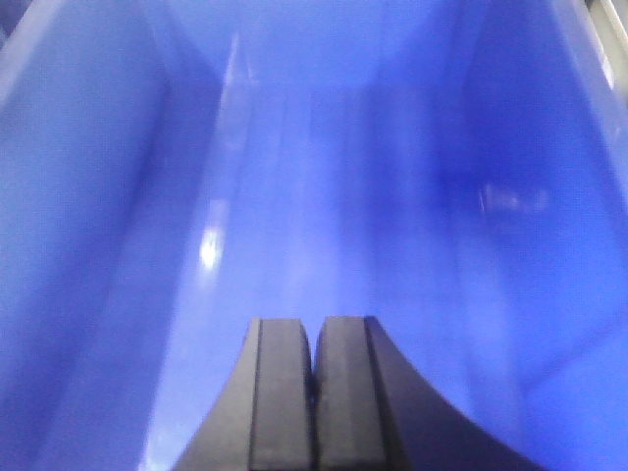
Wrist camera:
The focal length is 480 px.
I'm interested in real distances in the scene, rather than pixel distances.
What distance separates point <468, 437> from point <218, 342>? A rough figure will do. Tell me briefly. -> About 0.31 m apart.
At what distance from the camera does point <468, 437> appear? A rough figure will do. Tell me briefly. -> That's 0.07 m.
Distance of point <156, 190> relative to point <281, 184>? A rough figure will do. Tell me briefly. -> I'd say 0.11 m.
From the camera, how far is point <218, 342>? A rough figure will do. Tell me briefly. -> 0.36 m or so.
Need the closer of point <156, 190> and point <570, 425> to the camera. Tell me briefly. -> Point <570, 425>.
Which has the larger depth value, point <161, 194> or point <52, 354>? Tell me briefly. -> Point <161, 194> is deeper.
